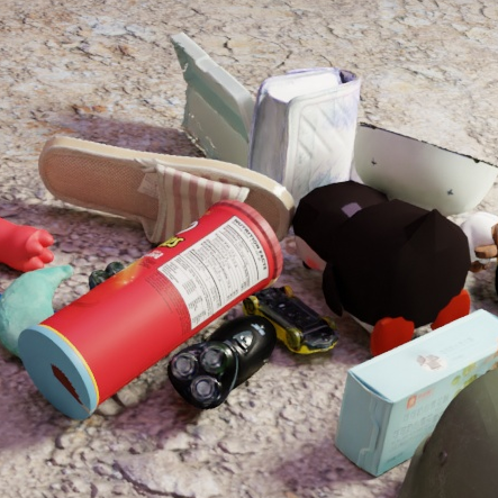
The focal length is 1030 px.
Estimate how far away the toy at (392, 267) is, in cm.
98.1
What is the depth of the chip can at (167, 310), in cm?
83.8
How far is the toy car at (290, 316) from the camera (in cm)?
93.3
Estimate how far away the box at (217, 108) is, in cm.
119.9
